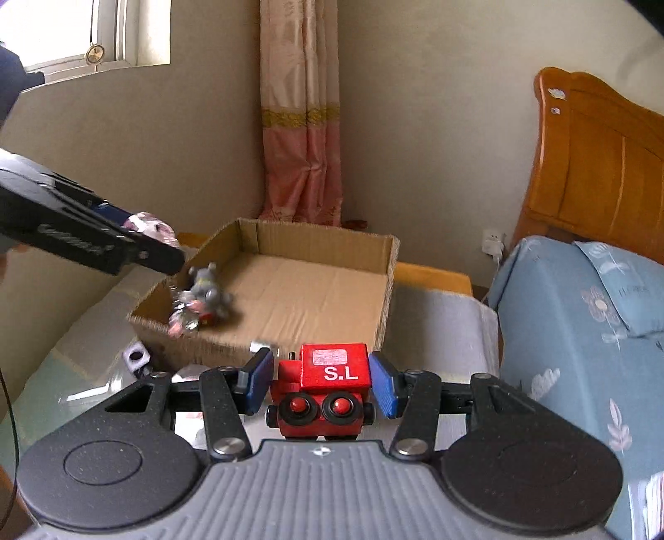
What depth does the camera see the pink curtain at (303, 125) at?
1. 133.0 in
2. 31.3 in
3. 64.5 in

2

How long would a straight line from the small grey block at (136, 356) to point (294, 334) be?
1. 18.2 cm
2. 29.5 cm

1

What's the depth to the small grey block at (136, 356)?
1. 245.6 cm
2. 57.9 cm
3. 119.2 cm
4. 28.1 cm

4

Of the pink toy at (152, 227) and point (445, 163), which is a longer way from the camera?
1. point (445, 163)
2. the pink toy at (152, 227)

1

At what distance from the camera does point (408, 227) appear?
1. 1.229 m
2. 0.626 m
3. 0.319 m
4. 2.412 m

1

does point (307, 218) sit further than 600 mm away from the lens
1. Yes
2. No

1

